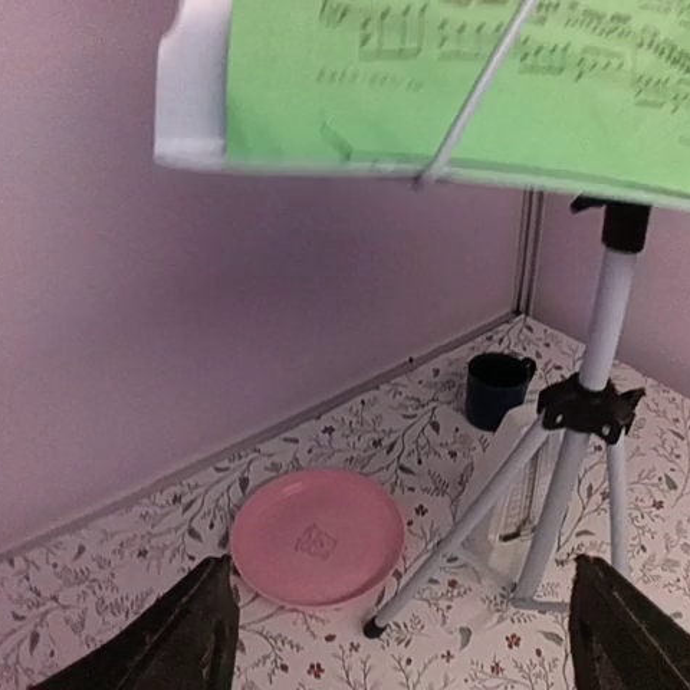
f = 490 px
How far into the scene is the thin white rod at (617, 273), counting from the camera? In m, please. approx. 0.25m
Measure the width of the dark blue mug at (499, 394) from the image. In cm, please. approx. 8cm
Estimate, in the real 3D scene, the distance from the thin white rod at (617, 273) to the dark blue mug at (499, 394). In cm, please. approx. 42cm
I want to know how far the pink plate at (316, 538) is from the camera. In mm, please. approx. 530mm
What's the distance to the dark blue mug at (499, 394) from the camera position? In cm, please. approx. 66cm
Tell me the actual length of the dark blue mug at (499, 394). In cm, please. approx. 12cm
